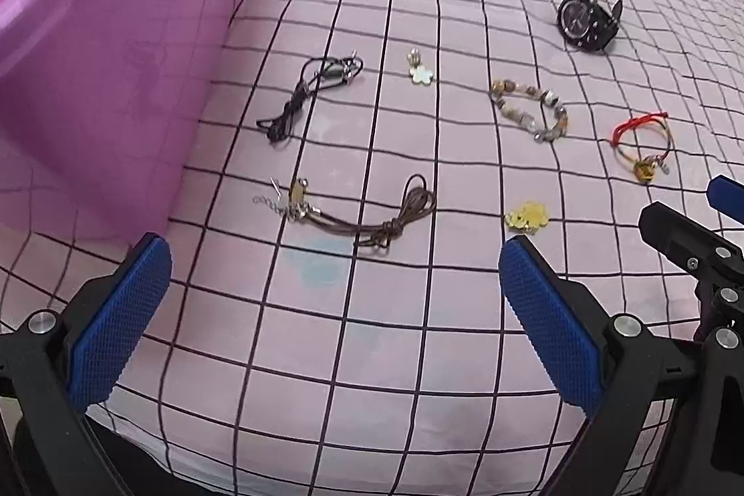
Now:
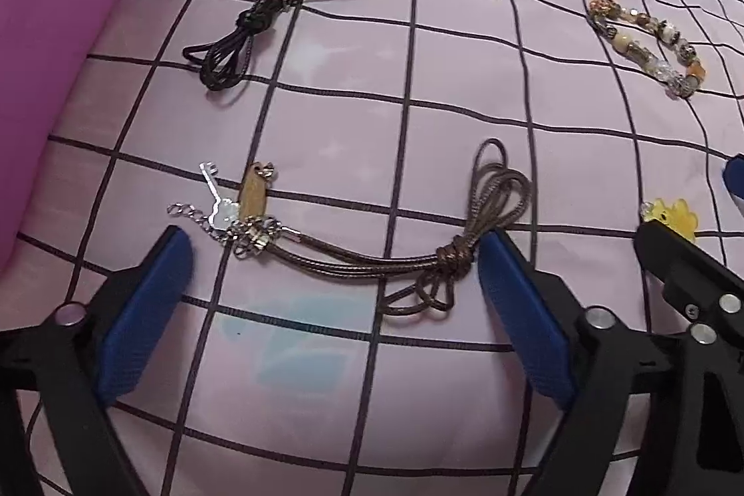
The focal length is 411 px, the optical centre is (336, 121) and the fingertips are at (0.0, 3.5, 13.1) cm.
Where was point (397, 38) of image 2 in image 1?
[367, 115]
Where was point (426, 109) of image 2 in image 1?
[380, 153]
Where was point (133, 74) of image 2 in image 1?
[227, 132]
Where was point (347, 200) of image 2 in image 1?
[341, 196]
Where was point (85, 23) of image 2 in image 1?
[191, 99]
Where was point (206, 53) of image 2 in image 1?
[269, 124]
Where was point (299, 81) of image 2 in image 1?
[316, 138]
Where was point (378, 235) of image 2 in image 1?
[356, 212]
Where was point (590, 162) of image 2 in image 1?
[470, 179]
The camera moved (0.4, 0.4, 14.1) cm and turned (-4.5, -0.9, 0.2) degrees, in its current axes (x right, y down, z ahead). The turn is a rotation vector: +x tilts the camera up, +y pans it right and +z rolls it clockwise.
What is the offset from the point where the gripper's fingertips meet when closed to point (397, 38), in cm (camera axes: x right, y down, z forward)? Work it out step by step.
Match in image 1: (367, 115)
Lens distortion: small
Without the rotation = (367, 115) rotated by (4.5, 0.9, -0.2) degrees = (374, 82)
Disparity in y = 82 - 38 = 44 px
Pixels from centre = 82 - 121 = -39 px
Depth = (focal length × move down - pixels from centre × move ahead) / disparity = (411 × 0.4 - (-39) × 14.1) / 44 = (164.4 - (-549.9)) / 44 = 714.3 / 44 = 16.2 cm
Right of the camera ≈ 2.5 cm
Down from the camera ≈ -3.4 cm
Offset = (right, down, depth) - fingertips = (2.5, -3.4, 16.2) - (0.0, 3.5, 13.1) = (2.5, -6.9, 3.1) cm
Would closing now pinch that exact spot? no
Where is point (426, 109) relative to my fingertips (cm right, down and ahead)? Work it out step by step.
Match in image 1: (380, 153)
Lens distortion: small
Without the rotation = (380, 153) rotated by (4.5, 0.9, -0.2) degrees = (386, 121)
Disparity in x = 386 - 426 = -40 px
Pixels from centre = 386 - 336 = 50 px
Depth = (focal length × move right - pixels from centre × move ahead) / disparity = (411 × 0.4 - 50 × 14.1) / (-40) = (164.4 - 705) / (-40) = -540.6 / (-40) = 13.5 cm
Right of the camera = (x - centre x) × depth / focal length = (426 - 336) × 13.5 / 411 = 3.0 cm
Down from the camera = (y - centre y) × depth / focal length = (109 - 121) × 13.5 / 411 = -0.4 cm
Offset = (right, down, depth) - fingertips = (3.0, -0.4, 13.5) - (0.0, 3.5, 13.1) = (3.0, -3.9, 0.4) cm
Would closing now pinch that exact spot? no
